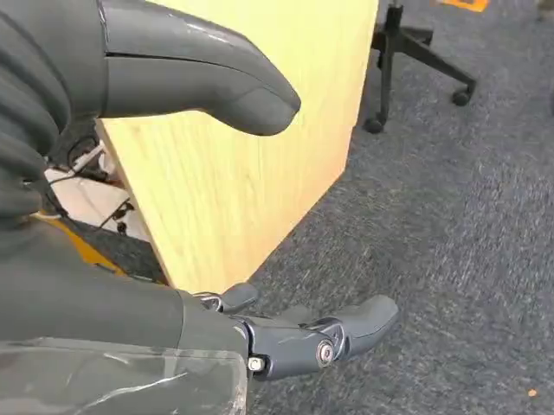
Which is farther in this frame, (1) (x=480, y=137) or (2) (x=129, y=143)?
(1) (x=480, y=137)

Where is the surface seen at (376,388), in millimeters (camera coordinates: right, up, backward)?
(181, -332, -669)

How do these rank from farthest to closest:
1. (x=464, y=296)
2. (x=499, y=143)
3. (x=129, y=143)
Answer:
(x=499, y=143) → (x=464, y=296) → (x=129, y=143)

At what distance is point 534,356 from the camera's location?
70.2 centimetres

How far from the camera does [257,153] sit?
605 millimetres

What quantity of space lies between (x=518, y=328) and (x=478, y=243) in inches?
8.45

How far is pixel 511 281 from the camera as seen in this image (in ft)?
2.663

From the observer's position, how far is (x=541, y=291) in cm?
79.6

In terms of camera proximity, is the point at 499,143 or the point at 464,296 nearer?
the point at 464,296

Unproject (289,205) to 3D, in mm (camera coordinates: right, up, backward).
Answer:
(28, 4, -812)

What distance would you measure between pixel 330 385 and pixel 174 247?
386 mm

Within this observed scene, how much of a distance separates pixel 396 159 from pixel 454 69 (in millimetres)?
430

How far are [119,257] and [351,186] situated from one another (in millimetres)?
592

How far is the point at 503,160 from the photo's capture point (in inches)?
42.74

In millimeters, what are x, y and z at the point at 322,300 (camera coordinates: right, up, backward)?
(96, -195, -780)

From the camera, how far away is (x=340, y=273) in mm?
820

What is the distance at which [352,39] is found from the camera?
2.300 ft

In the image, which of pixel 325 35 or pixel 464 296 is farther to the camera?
pixel 464 296

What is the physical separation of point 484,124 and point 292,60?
92.8 cm

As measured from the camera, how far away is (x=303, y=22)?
0.542m

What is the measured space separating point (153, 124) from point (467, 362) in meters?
0.694

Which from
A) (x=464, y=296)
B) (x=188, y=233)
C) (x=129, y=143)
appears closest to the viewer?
(x=129, y=143)

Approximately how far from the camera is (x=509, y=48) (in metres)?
1.584
